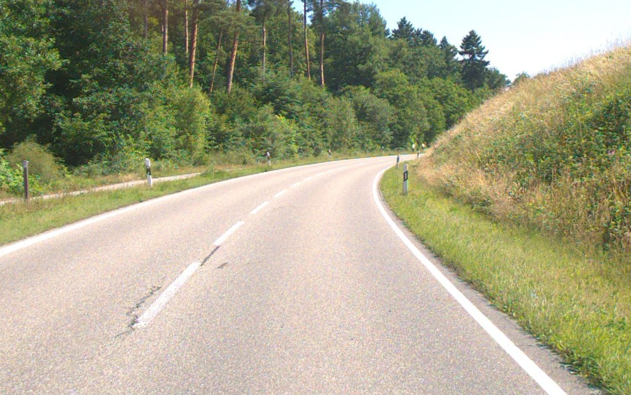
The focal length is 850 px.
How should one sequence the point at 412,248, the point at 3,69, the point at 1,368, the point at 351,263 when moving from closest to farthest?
the point at 1,368 < the point at 351,263 < the point at 412,248 < the point at 3,69

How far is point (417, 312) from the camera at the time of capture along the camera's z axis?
7.92m

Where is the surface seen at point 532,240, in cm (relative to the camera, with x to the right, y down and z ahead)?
(326, 62, 1290)

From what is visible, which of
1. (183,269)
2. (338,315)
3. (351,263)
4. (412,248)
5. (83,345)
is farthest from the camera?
(412,248)

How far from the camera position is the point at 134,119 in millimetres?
42577

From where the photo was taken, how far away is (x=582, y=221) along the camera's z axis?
1266 centimetres

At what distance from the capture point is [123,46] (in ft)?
140

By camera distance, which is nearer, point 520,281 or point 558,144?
point 520,281

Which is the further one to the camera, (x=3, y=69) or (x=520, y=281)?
(x=3, y=69)

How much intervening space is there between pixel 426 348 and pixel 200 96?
54.9 metres

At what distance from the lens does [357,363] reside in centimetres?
607

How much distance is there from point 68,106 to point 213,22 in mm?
32110

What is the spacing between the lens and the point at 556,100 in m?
24.5

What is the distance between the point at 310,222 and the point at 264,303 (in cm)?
842

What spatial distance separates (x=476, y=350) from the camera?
21.3 feet

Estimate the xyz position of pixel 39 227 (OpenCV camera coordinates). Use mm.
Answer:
(-4606, 482, 14130)

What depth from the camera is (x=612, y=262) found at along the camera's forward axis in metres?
10.6

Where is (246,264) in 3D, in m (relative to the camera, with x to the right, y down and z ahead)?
(-0.87, 0.80, 10.73)

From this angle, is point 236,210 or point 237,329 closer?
point 237,329

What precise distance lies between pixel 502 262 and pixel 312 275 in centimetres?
220

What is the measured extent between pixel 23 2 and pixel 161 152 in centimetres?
2835

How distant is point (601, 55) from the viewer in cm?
2415

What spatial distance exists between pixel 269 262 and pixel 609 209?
17.4 ft
